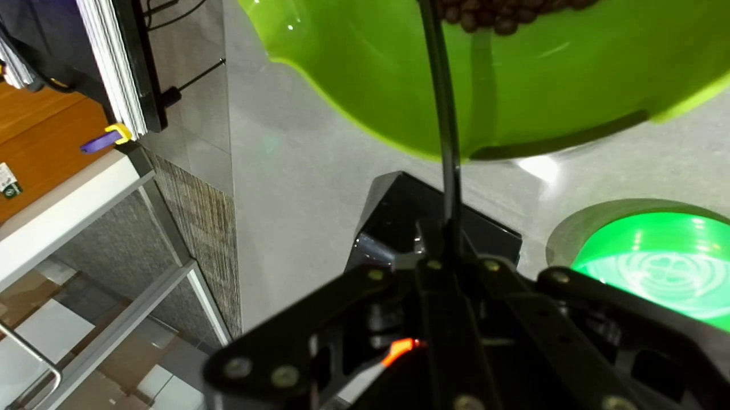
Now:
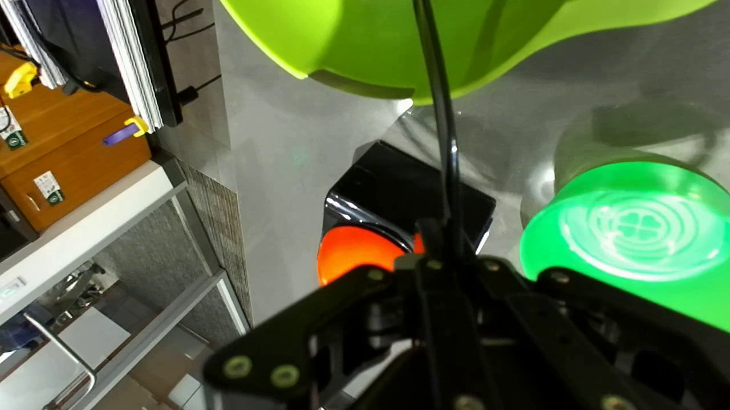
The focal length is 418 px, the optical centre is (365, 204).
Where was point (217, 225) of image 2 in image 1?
[187, 215]
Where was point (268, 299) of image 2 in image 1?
[262, 309]
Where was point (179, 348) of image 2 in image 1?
[147, 338]
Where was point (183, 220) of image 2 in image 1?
[151, 210]
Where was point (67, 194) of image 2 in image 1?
[25, 187]
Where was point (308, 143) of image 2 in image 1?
[322, 168]
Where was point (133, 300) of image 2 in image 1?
[96, 291]
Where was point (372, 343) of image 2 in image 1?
on the gripper
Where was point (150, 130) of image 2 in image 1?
[134, 137]
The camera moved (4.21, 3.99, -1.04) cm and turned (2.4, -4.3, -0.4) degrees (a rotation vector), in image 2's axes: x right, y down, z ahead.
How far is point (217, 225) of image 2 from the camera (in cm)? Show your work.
Match in image 1: (187, 215)
Lens distortion: small
With the camera's turn undone = (187, 215) rotated by (-2.4, 4.3, 0.4) degrees = (223, 231)
Shift in x = 223 − 217 = 6 px, too small to triangulate
Estimated depth ≈ 279.7 cm
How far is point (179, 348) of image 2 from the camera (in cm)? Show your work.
Match in image 1: (147, 338)
Lens distortion: small
With the camera's turn undone = (147, 338) rotated by (-2.4, 4.3, 0.4) degrees = (182, 351)
Shift in x = 182 − 179 = 3 px, too small to triangulate
Estimated depth ≈ 418.7 cm
